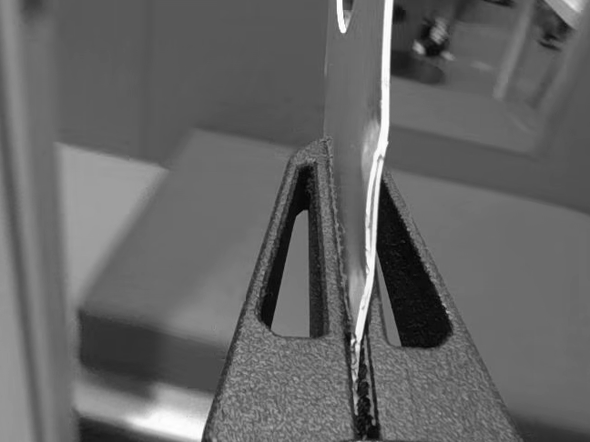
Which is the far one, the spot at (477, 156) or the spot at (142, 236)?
the spot at (477, 156)

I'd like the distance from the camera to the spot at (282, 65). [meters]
0.883m

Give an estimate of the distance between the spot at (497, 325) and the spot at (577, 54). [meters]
0.424m

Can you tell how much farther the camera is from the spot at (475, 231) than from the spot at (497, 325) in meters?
0.150m

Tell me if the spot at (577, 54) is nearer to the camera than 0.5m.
no

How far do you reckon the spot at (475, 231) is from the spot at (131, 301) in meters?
0.483m

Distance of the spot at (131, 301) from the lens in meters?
0.618m

